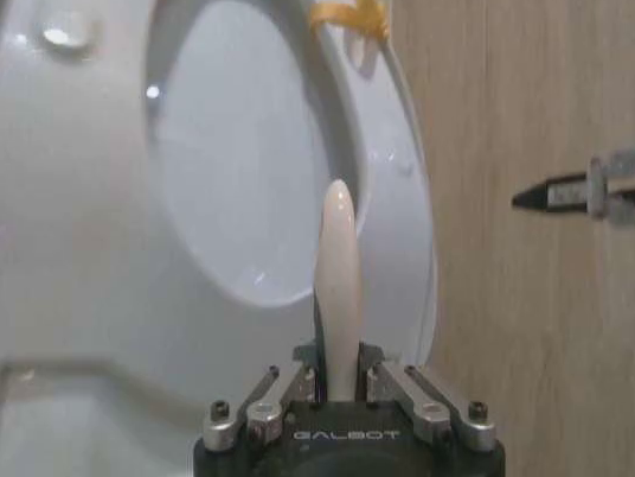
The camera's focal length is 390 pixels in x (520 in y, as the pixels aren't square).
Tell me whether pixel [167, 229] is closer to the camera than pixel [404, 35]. Yes.
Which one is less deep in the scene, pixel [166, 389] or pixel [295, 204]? Pixel [166, 389].
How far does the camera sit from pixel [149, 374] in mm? 252 mm.
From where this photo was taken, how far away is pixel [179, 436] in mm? 279 mm.
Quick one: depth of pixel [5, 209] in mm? 216 mm.
